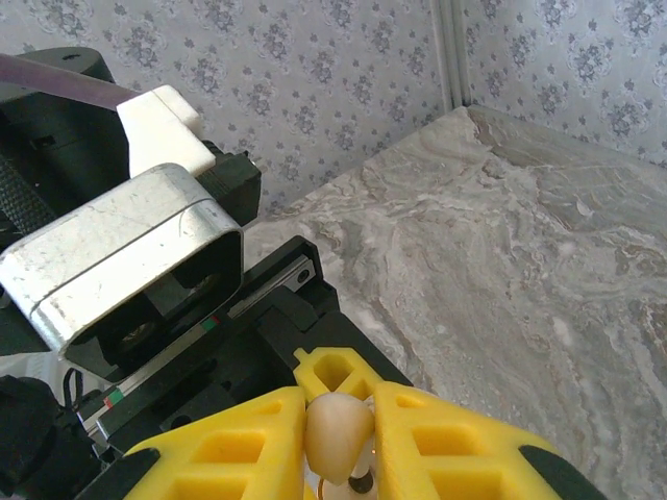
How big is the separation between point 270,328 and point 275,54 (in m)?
0.57

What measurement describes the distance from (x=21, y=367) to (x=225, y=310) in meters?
0.65

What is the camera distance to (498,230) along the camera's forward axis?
50.1 cm

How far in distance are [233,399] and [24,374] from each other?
0.64m

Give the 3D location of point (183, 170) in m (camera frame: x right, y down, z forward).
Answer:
(-0.034, -0.018, 0.092)

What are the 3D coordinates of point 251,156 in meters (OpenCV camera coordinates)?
(-0.137, -0.152, 0.665)

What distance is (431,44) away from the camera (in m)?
0.71

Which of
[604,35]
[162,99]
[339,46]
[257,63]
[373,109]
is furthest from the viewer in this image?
[373,109]

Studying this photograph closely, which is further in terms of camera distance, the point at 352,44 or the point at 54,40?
the point at 352,44

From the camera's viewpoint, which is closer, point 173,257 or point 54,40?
point 173,257

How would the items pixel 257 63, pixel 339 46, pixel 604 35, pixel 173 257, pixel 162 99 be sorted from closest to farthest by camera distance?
pixel 173 257, pixel 162 99, pixel 604 35, pixel 257 63, pixel 339 46

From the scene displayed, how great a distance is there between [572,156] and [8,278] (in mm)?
630

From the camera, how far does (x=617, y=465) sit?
0.986 feet

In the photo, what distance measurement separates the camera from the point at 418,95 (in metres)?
0.75

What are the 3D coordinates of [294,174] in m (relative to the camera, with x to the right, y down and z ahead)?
(-0.072, -0.132, 0.716)

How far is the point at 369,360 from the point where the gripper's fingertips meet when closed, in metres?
0.04

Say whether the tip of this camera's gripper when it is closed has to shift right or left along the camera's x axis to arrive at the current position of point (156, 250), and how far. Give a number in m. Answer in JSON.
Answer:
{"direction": "left", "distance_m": 0.037}

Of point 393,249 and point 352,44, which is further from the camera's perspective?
point 352,44

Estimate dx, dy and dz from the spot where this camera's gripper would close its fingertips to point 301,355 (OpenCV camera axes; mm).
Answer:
(-12, -2, 37)

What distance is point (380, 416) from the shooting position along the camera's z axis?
0.248ft

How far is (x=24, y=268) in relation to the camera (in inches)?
2.98

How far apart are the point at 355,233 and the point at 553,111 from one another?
0.35 metres

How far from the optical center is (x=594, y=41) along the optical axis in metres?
0.49

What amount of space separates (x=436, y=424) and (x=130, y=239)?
0.07m

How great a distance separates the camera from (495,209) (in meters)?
0.53

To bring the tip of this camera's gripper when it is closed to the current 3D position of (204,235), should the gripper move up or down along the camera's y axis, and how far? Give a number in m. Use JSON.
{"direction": "up", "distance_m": 0.038}

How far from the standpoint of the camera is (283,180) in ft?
2.34
